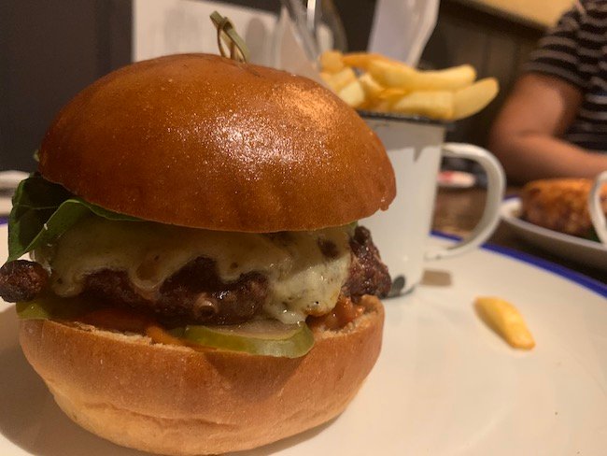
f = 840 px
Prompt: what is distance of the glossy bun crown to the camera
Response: 24.9 centimeters

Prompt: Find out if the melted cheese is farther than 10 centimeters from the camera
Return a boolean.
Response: true

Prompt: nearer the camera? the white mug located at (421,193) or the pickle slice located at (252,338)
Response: the pickle slice

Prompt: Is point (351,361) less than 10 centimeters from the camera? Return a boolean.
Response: false

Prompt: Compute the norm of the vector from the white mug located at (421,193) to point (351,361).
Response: 12.6 centimeters

